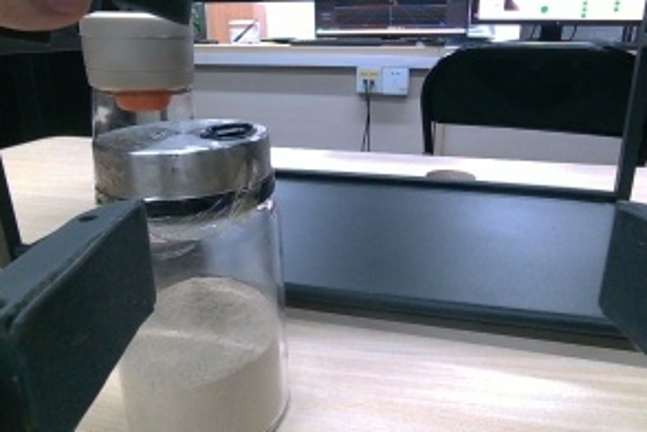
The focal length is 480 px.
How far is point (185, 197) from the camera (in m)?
0.142
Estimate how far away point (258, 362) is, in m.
0.175
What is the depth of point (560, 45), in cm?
90.5
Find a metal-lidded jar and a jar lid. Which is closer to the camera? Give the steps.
Metal-lidded jar: pixel (203, 360), depth ≈ 16.1 cm
Jar lid: pixel (194, 159), depth ≈ 14.0 cm
Compare the depths: 14.0 < 16.1
Answer: jar lid
